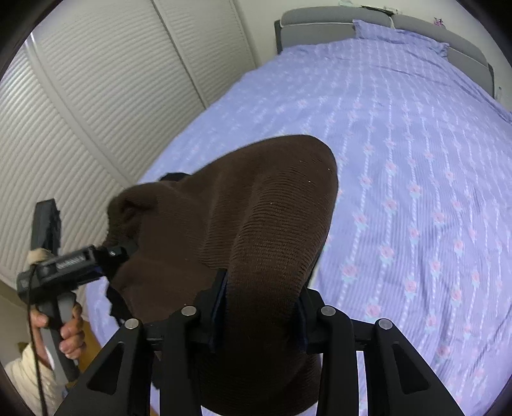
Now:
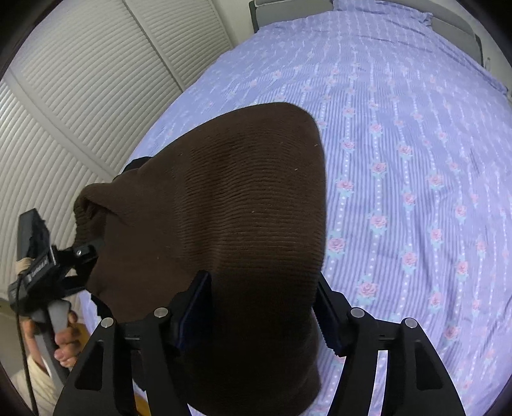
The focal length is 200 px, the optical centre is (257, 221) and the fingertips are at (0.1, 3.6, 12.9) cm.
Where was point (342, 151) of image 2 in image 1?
[360, 188]
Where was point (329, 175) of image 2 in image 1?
[347, 208]
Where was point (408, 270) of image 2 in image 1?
[409, 296]
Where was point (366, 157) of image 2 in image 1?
[380, 194]
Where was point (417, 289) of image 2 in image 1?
[416, 312]
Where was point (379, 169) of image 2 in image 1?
[391, 206]
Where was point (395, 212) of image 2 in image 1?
[402, 245]
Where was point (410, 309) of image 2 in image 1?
[409, 329]
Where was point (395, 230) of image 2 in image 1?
[401, 261]
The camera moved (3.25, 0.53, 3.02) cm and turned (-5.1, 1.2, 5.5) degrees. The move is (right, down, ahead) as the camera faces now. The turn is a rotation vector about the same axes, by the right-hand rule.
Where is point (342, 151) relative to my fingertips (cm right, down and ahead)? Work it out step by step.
Match in image 1: (360, 188)
Lens distortion: too large to triangulate
Depth by eye ≈ 27.3 cm
Right of the camera ≈ 13.0 cm
Down from the camera ≈ -10.7 cm
From the fingertips = (right, down, depth) − fingertips = (13.0, -10.7, 27.3) − (0.1, 3.6, 12.9) = (12.9, -14.3, 14.4) cm
Would closing now pinch that exact spot? no
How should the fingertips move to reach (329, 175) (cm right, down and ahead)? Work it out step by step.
Match in image 1: (347, 208)
Lens distortion: too large to triangulate
Depth by eye ≈ 26.5 cm
Right of the camera ≈ 10.2 cm
Down from the camera ≈ -6.5 cm
From the fingertips = (right, down, depth) − fingertips = (10.2, -6.5, 26.5) − (0.1, 3.6, 12.9) = (10.1, -10.1, 13.6) cm
Would closing now pinch that exact spot? no
